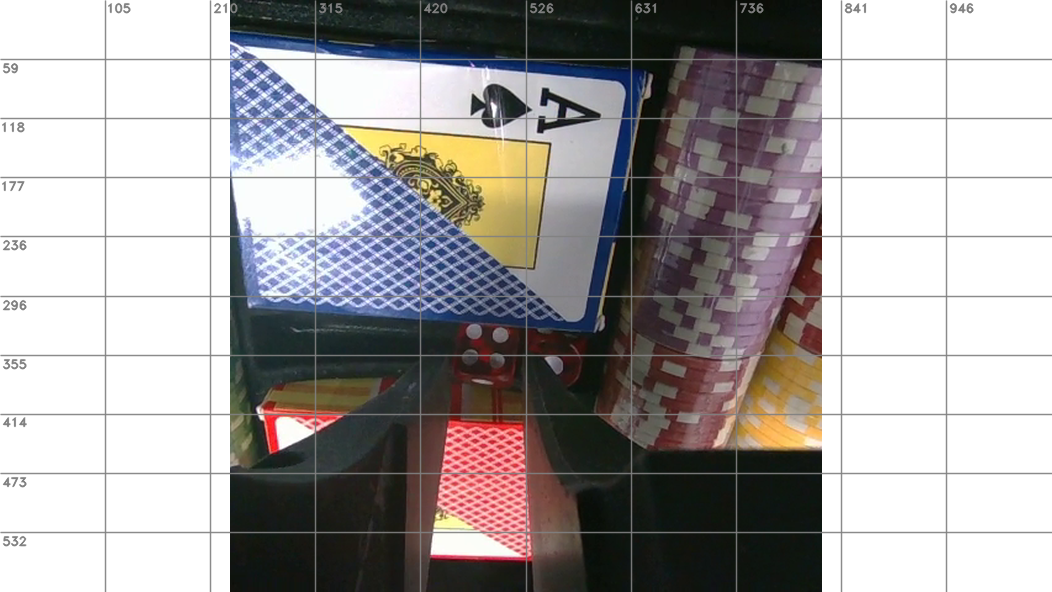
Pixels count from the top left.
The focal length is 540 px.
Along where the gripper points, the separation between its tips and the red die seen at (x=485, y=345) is 0.2 in.
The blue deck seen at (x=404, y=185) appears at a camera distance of 4.8 in.
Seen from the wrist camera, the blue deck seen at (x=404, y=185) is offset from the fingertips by 0.7 in left.
